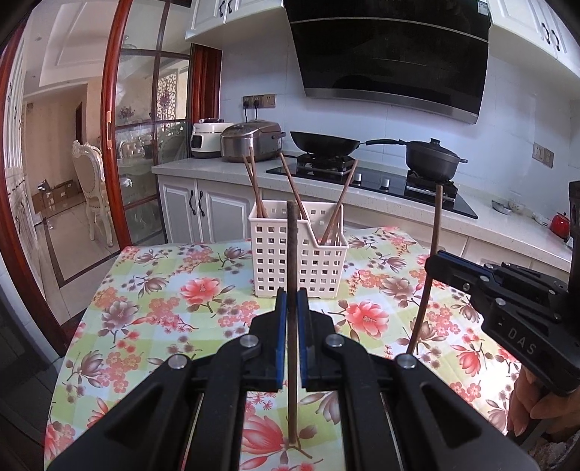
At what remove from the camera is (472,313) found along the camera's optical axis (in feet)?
1.10

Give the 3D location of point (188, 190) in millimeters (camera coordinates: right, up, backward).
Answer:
(-510, 226, -1065)

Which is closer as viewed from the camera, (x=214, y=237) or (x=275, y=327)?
(x=275, y=327)

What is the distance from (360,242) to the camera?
591mm

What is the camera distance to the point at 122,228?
1.14 meters

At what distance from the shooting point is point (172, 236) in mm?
1319

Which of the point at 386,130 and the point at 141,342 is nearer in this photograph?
the point at 141,342

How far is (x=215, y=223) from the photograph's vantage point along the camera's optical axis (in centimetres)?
106.2

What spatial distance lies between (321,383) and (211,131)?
4.617 feet

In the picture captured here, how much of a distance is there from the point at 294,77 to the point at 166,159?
100.3cm

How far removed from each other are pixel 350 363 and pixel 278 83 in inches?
59.36

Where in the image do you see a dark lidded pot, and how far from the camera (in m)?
[432,159], 0.693 m

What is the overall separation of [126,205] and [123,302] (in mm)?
1151

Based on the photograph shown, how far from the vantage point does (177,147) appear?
1454mm

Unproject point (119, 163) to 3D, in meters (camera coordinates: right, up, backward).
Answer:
(-1.011, 0.432, -1.053)

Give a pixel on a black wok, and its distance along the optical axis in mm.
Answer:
[325, 142], 847 mm

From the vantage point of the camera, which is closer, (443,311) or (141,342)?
(141,342)

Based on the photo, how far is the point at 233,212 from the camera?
38.56 inches

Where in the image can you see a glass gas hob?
[372,181]

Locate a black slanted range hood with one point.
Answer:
(387, 49)

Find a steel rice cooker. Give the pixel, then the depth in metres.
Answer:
(252, 141), 1.065 metres

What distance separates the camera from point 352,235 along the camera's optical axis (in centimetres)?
62.3
